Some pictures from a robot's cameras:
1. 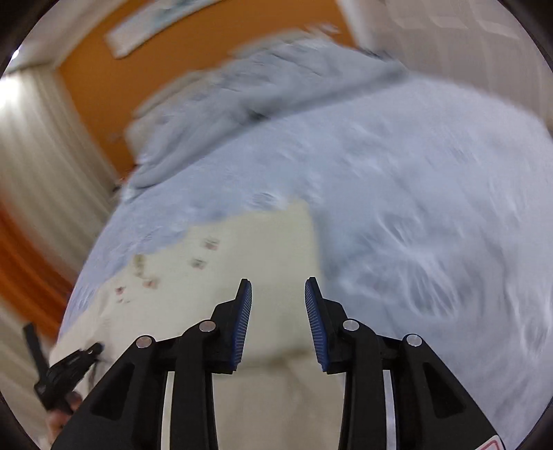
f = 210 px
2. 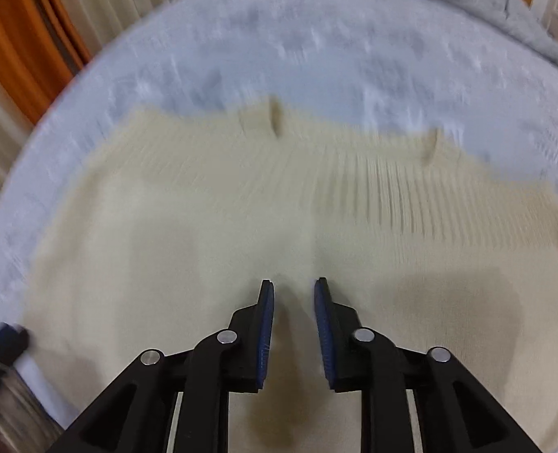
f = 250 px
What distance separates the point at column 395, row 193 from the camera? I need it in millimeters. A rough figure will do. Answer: 152 millimetres
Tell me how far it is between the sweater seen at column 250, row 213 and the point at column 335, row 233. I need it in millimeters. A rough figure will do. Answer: 51 millimetres
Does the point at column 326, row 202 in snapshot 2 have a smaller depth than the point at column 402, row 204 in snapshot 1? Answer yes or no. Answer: yes
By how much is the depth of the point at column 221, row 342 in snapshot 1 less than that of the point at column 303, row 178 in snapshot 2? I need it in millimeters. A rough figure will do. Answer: 88 millimetres
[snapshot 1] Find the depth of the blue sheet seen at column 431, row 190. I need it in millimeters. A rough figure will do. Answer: 217 millimetres
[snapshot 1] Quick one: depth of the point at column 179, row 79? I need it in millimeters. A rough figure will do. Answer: 1250 millimetres
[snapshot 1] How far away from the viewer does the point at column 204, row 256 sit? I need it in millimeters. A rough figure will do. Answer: 303 millimetres
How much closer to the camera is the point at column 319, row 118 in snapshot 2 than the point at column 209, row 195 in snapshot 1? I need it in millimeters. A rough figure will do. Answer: 256 millimetres
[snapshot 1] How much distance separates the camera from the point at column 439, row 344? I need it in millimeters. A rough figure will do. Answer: 115 millimetres
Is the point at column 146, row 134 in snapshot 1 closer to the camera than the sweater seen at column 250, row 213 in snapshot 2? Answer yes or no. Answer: no
